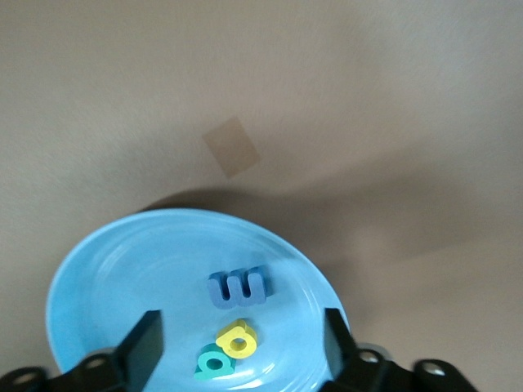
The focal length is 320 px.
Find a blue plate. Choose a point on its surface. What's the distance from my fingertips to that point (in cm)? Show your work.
Where the fingertips would meet: pixel (244, 319), depth ≈ 16.4 cm
Blue plate: pixel (149, 260), depth ≈ 20.6 cm
Forward = object depth − fingertip depth = 20.6 − 16.4 = 4.2 cm
Right of the fingertips ≈ -6.4 cm
Down from the fingertips ≈ -2.2 cm
Total distance = √(forward² + right² + down²) = √(4.2² + (-6.4)² + (-2.2)²) = 8.0 cm
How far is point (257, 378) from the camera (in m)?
0.232
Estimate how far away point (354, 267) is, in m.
0.203
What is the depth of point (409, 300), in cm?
20.8
